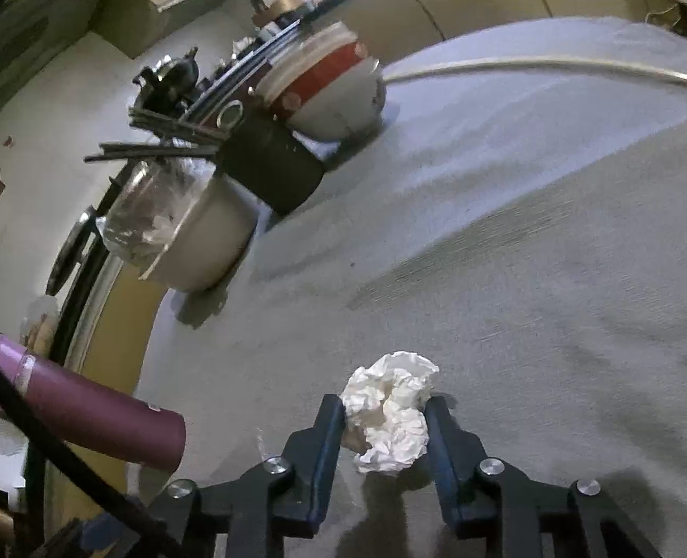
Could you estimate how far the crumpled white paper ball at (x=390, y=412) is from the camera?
4.5 in
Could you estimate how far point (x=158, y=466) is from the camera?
8.9 in
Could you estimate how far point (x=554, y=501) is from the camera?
2.2 in
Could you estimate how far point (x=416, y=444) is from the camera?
4.0 in
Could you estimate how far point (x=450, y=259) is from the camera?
6.7 in
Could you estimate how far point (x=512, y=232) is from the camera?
6.0 in
